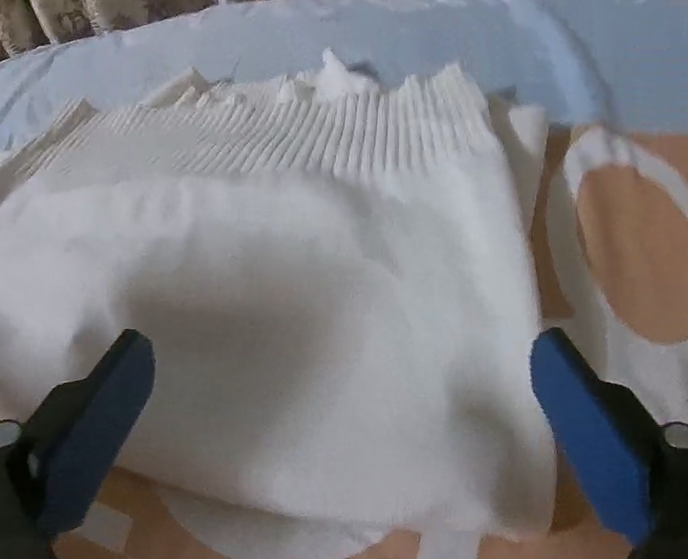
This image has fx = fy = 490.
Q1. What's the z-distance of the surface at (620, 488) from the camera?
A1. The surface at (620, 488) is at a depth of 69 millimeters.

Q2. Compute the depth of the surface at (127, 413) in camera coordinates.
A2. Measured from the camera, the surface at (127, 413) is 97 millimeters away.

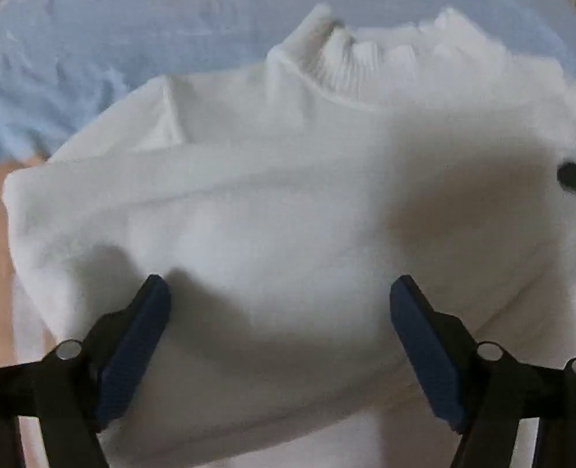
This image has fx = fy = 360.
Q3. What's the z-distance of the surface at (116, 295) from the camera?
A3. The surface at (116, 295) is at a depth of 110 millimeters.

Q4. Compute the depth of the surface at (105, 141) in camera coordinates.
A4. Measured from the camera, the surface at (105, 141) is 143 millimeters away.

